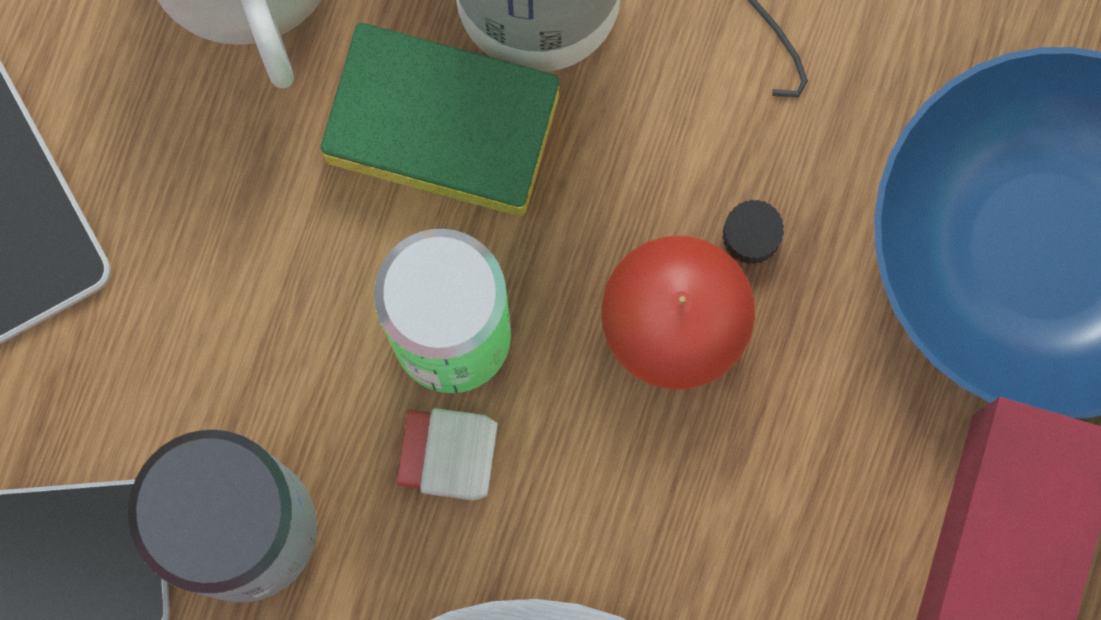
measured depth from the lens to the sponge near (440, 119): 118.6 centimetres
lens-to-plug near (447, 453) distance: 118.3 centimetres
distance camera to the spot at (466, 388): 118.4 centimetres
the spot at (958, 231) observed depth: 120.5 centimetres
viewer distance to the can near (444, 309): 106.9 centimetres
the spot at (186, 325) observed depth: 120.4 centimetres
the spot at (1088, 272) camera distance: 120.2 centimetres
